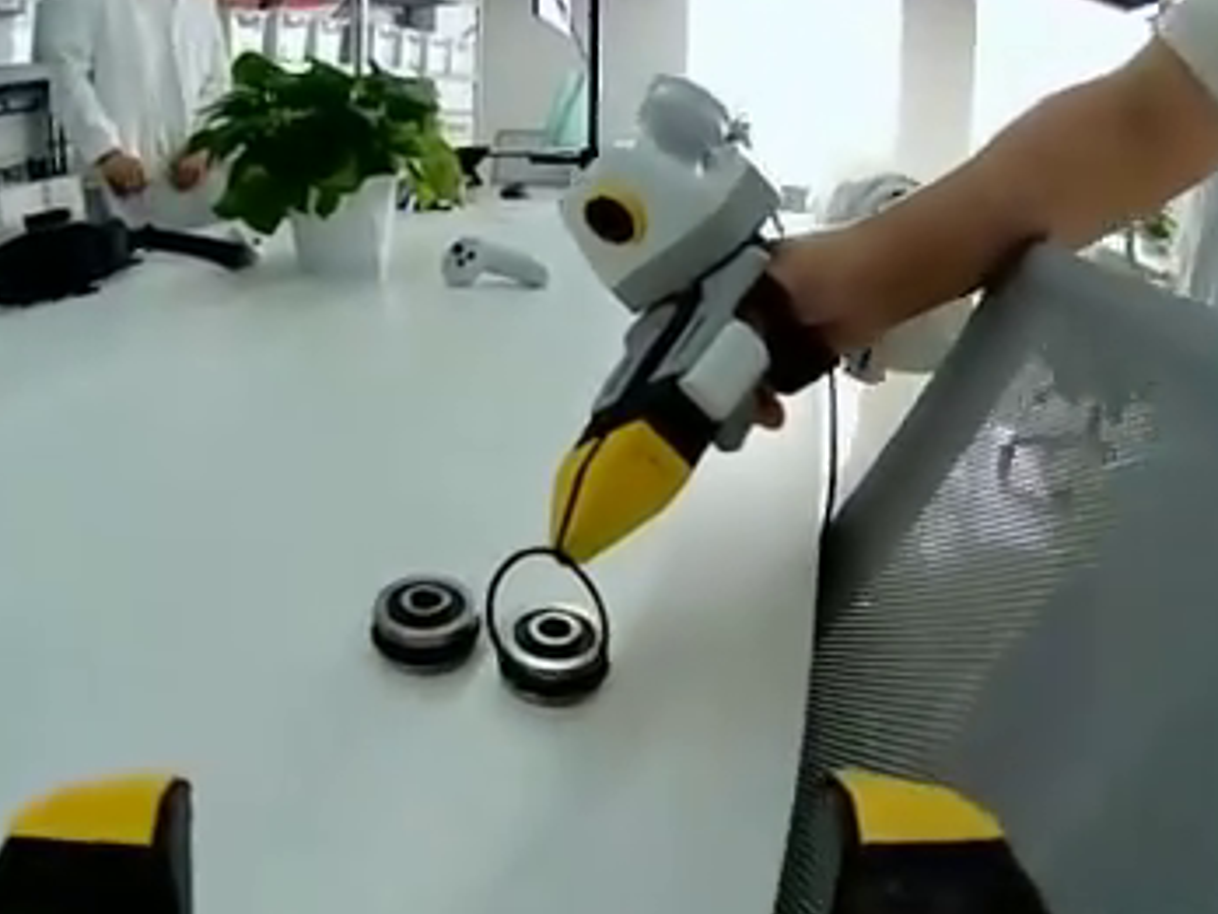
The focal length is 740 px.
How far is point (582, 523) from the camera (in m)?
0.235
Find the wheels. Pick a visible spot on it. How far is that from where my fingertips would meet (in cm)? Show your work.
Where the fingertips would meet: at (552, 796), depth ≈ 11.6 cm
Wheels: at (425, 621), depth ≈ 27.9 cm
Ahead = object depth - fingertip depth = 27.9 - 11.6 = 16.3 cm
Right of the fingertips ≈ -4.4 cm
Down from the fingertips ≈ 0.8 cm
Distance = √(ahead² + right² + down²) = √(16.3² + (-4.4)² + 0.8²) = 16.9 cm
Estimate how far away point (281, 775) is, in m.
0.226
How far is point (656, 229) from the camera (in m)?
0.272
